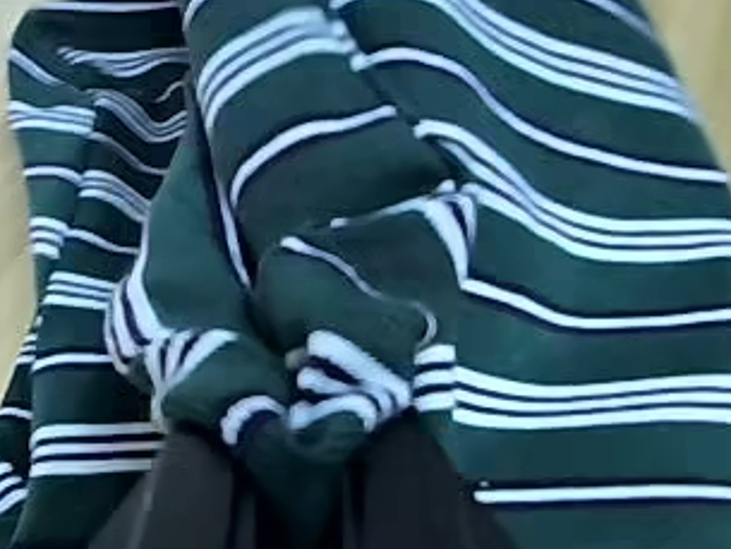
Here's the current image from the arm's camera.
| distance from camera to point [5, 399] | 0.159 m |
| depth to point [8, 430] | 0.151 m |
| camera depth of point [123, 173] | 0.176 m |
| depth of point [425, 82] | 0.166 m |
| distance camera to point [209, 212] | 0.113 m |
